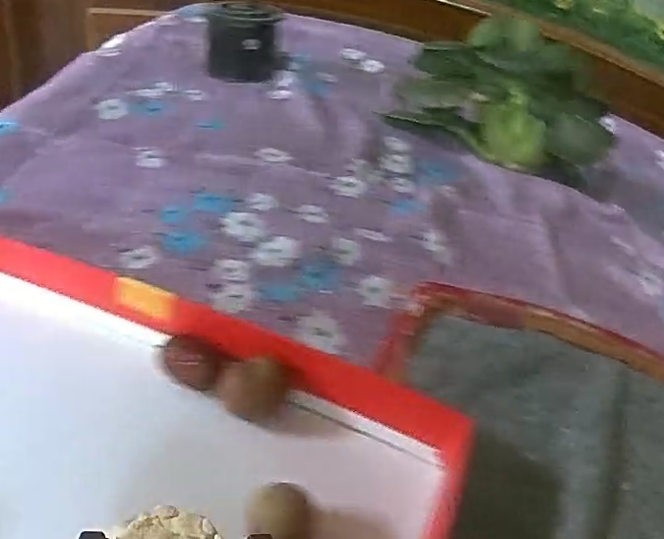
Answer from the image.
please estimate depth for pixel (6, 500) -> approx. 168 mm
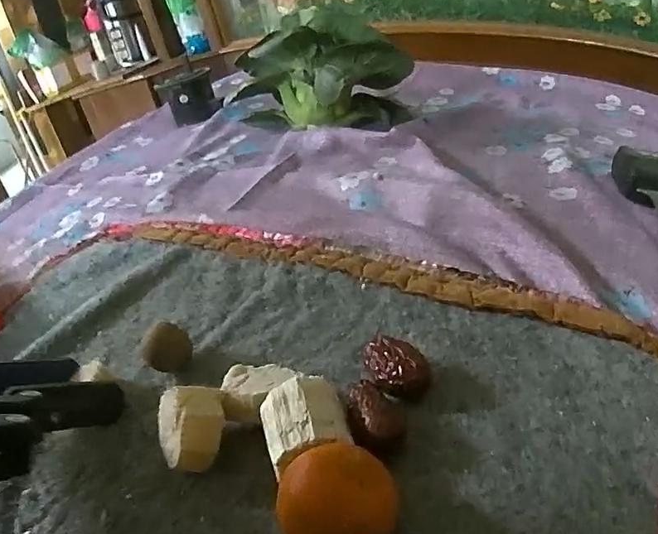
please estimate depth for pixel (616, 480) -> approx. 134 mm
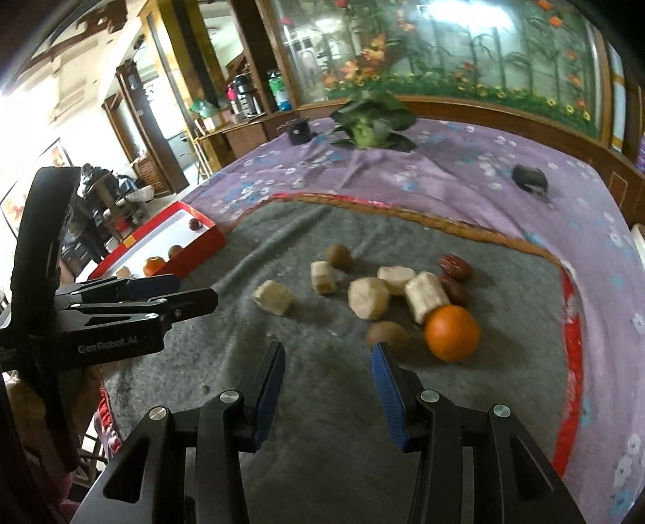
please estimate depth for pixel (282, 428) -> approx. 140 mm
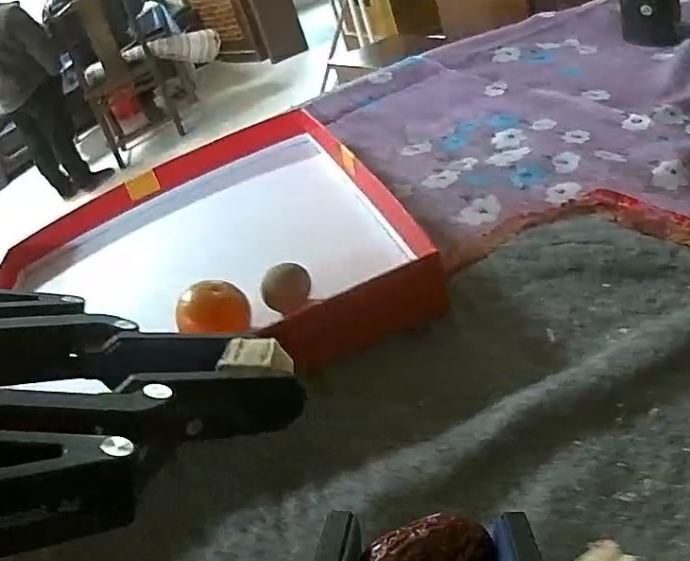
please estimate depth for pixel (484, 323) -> approx. 232 mm
